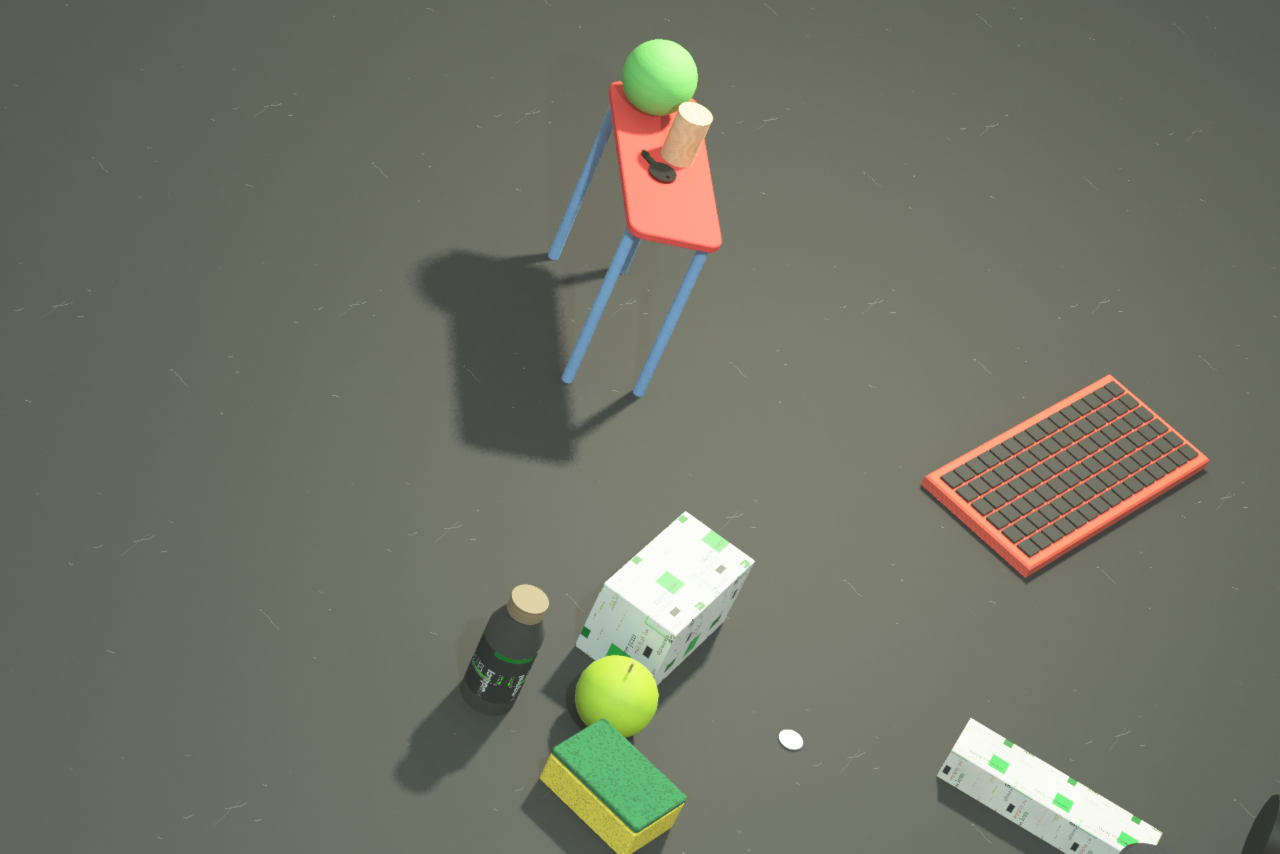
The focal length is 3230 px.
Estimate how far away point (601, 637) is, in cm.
260.3
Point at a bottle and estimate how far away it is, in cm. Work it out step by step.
Position in the image: (506, 652)
Edges: (481, 638), (533, 661)
Size in the image = sqrt((533 - 481)^2 + (661 - 638)^2) = 57 px
Actual size: about 4.4 cm
Distance = focal length * actual size / size in the image = 3230 * 4.4 / 57 = 249.3 cm
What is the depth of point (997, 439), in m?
2.984
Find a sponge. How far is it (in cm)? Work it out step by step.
Position in the image: (613, 787)
Edges: (564, 741), (661, 833)
Size in the image = sqrt((661 - 564)^2 + (833 - 741)^2) = 134 px
Actual size: about 10.3 cm
Distance = focal length * actual size / size in the image = 3230 * 10.3 / 134 = 248.3 cm
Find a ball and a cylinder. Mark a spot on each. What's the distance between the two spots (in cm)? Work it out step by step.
Ball: at (659, 77), depth: about 280.7 cm
Cylinder: at (686, 134), depth: about 278.9 cm
Gap in the image plane: about 5.6 cm
Depth gap = 280.7 - 278.9 = 1.8 cm
Distance = sqrt(gap in the image plane^2 + depth gap^2) = sqrt(5.6^2 + 1.8^2) = 5.9 cm
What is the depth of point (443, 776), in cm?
247.3
